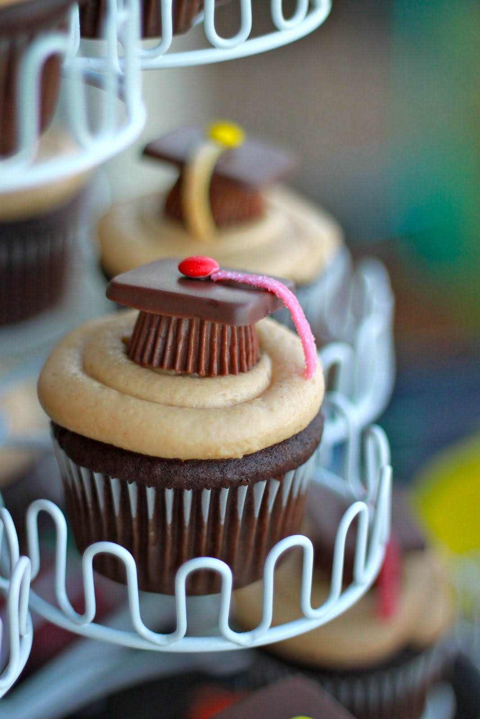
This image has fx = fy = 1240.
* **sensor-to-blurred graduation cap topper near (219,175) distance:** 359 mm.
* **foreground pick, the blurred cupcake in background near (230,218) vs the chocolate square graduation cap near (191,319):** The chocolate square graduation cap.
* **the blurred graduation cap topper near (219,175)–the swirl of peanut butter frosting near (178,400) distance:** 99 mm.
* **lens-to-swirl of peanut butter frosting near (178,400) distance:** 283 mm.
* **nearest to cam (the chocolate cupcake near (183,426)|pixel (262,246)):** The chocolate cupcake near (183,426).
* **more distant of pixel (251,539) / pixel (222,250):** Pixel (222,250).
